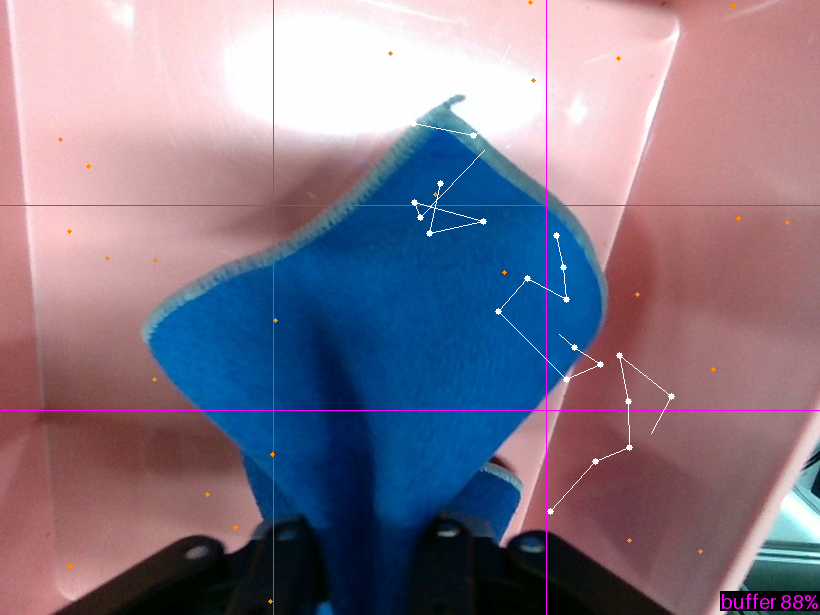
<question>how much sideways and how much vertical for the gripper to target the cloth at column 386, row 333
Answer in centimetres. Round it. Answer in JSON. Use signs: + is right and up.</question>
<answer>{"right_cm": 0, "up_cm": 6}</answer>
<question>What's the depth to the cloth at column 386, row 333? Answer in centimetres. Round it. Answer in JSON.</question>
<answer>{"answer_cm": 14}</answer>
